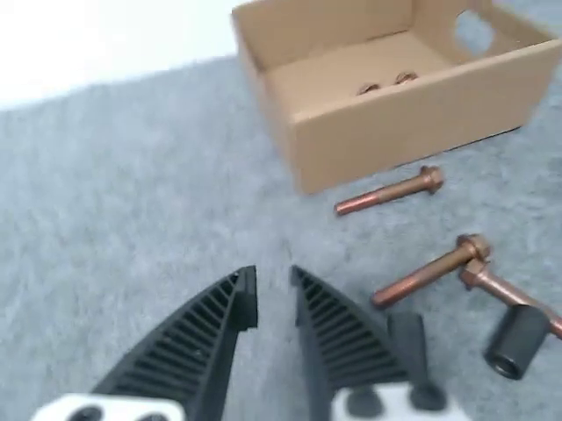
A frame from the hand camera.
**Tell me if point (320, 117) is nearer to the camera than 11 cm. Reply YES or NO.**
NO

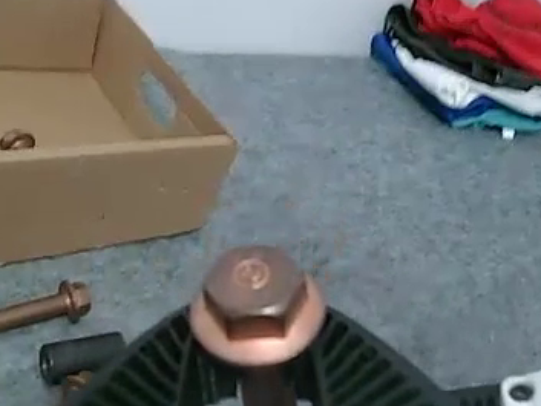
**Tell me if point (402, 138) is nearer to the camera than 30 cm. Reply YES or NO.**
NO

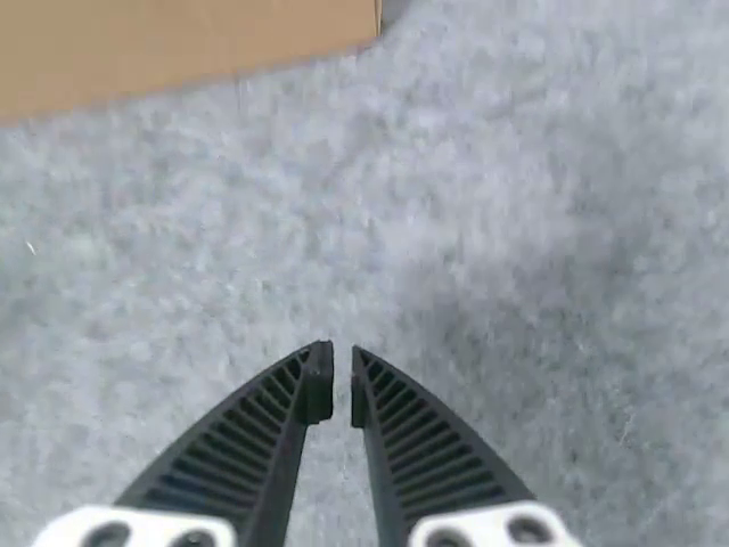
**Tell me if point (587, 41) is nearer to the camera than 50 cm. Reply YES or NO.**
YES

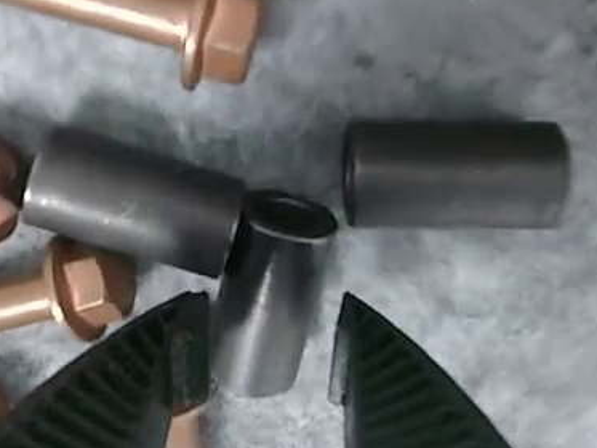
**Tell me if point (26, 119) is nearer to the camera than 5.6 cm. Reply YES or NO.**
NO

